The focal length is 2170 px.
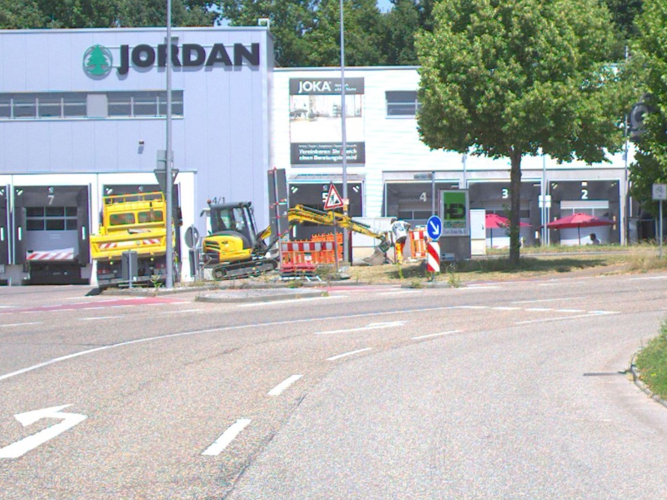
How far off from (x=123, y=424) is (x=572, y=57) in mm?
44887

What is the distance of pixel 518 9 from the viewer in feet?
205

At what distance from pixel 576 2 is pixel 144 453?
48033 millimetres

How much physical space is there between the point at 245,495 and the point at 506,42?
49.6m

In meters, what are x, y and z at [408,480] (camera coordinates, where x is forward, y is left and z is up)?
(13.75, -0.47, -1.45)

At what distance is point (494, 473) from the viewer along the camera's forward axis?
14210 millimetres

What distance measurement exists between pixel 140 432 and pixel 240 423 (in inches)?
44.3

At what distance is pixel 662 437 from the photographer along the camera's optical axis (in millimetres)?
16744

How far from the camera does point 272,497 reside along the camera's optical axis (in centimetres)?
1286

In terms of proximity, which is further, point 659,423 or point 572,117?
point 572,117

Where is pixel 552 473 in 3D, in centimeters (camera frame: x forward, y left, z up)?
(1420, -144, -146)

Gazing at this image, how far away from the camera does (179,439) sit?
16.5 m

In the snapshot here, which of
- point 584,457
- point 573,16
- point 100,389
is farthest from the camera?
point 573,16

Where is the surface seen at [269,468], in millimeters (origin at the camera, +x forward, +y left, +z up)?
(14449, 429, -1445)

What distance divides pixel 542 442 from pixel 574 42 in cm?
4572

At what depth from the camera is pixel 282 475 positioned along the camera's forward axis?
46.3ft

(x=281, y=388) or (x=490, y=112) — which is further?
(x=490, y=112)

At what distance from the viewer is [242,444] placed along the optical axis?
1607 centimetres

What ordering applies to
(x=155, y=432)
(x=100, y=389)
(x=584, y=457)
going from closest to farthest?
(x=584, y=457) → (x=155, y=432) → (x=100, y=389)

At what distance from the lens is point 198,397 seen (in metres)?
20.8

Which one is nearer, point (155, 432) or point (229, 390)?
point (155, 432)

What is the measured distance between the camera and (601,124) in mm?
64193

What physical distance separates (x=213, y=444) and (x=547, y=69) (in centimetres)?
4778
